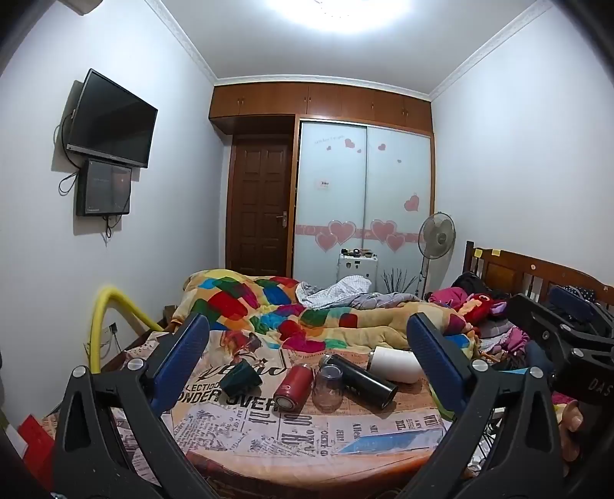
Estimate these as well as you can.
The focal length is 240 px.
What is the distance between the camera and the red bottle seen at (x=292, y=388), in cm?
43.4 cm.
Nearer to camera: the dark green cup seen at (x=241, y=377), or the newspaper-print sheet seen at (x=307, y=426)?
The newspaper-print sheet.
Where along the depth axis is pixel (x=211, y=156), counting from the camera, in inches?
99.5 in.
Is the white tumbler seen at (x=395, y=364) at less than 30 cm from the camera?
No.
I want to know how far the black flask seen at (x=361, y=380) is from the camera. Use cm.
46.3 cm.
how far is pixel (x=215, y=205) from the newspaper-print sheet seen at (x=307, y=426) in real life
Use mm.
2884 mm.
